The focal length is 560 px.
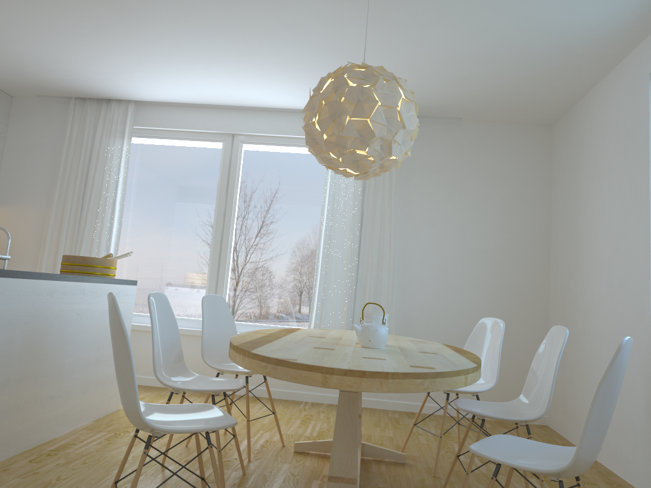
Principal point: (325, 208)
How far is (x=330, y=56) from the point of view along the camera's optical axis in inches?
164

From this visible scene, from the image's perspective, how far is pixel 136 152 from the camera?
5677 millimetres

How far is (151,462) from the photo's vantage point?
2.99m

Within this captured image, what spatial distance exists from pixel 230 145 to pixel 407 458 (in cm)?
334

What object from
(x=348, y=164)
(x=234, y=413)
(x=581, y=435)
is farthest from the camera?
(x=234, y=413)

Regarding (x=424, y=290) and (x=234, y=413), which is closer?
(x=234, y=413)

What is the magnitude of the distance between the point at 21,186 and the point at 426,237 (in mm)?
4018

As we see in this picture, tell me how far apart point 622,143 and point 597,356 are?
1.48 m

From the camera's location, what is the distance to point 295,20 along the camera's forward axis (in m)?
3.66

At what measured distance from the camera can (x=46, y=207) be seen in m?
5.56

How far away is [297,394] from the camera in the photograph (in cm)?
508

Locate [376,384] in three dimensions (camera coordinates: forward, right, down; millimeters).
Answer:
(1800, 162, 562)

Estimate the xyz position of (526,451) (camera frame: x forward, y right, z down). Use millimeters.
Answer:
(2044, 731, 883)

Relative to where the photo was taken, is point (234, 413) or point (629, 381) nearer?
point (629, 381)

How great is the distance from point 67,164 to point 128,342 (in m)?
4.24

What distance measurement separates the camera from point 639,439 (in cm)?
326

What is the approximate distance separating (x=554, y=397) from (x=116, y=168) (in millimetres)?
4525

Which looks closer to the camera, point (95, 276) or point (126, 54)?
point (95, 276)

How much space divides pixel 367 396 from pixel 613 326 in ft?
7.28

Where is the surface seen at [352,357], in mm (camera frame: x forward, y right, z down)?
(2157, 104, 571)

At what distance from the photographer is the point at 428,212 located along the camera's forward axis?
5.26 meters

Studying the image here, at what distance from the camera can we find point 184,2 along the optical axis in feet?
11.6

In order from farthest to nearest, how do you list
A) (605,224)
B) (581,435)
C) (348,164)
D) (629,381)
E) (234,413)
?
(234,413) > (605,224) > (629,381) > (348,164) > (581,435)
